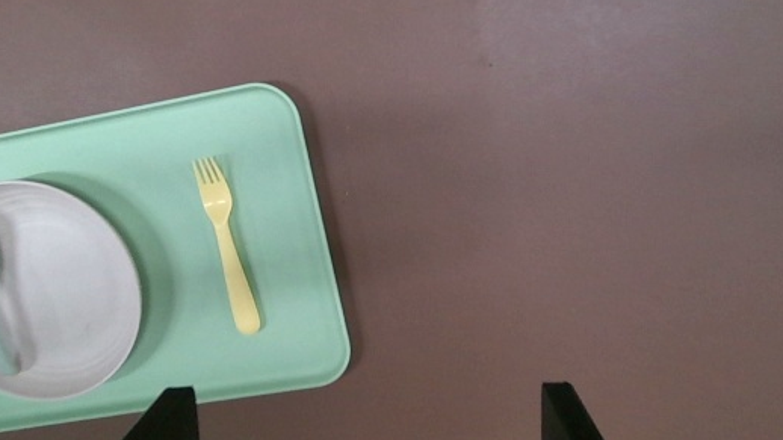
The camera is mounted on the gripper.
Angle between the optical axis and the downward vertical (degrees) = 16
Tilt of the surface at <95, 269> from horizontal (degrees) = 1
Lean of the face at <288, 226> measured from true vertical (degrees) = 90
